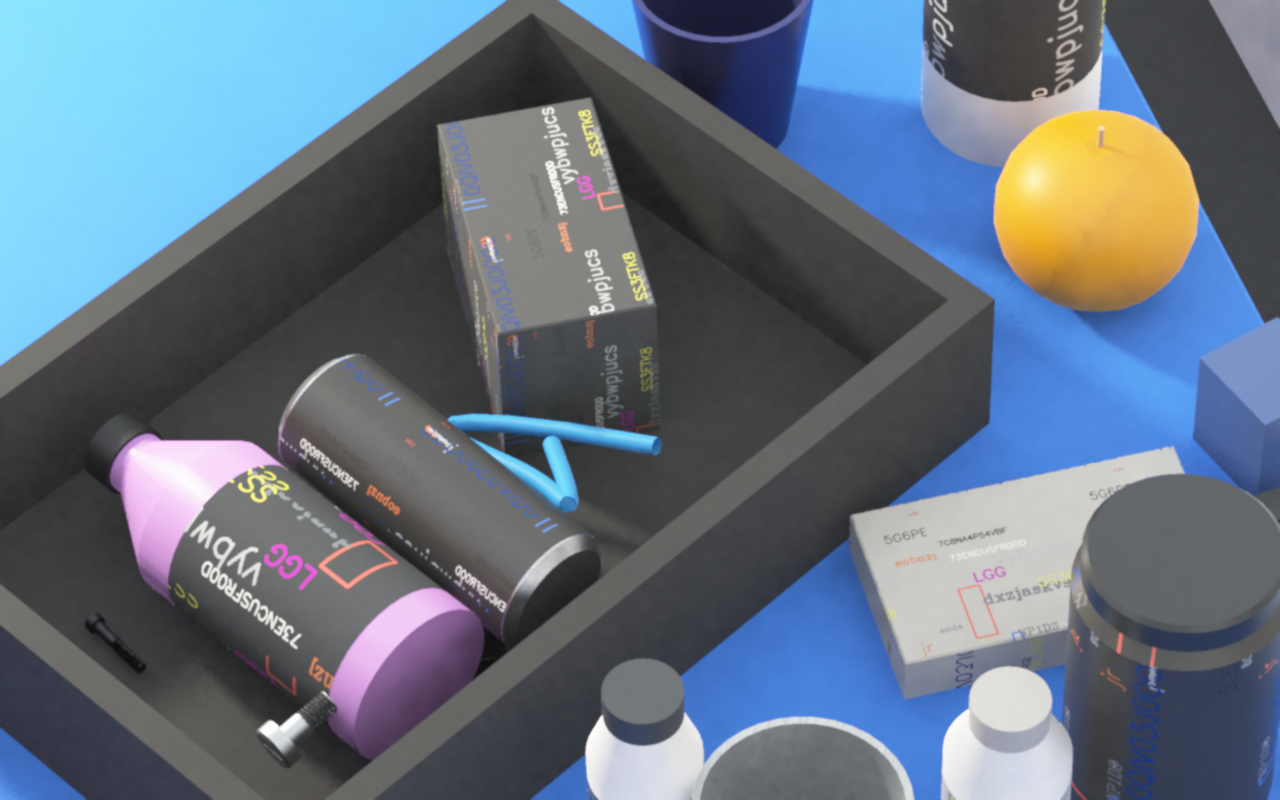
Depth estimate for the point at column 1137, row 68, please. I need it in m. 3.16 meters
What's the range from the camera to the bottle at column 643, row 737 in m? 1.93 meters
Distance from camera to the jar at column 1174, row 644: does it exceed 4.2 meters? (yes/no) no
